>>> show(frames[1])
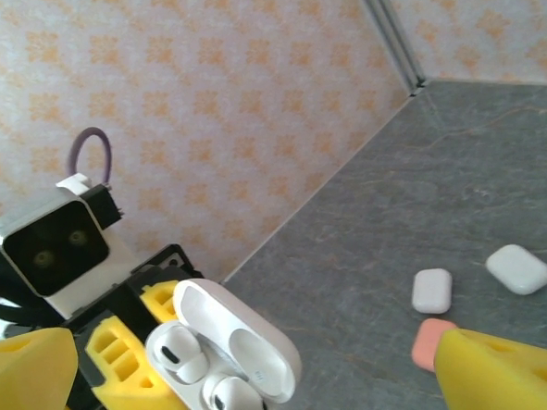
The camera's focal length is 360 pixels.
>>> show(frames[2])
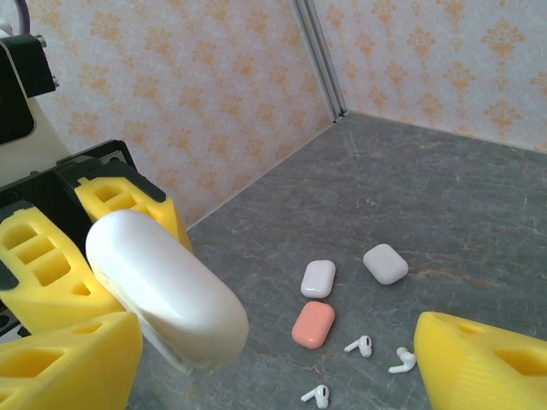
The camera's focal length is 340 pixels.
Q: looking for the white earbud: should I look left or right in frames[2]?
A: right
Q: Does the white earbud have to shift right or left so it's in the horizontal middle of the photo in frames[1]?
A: right
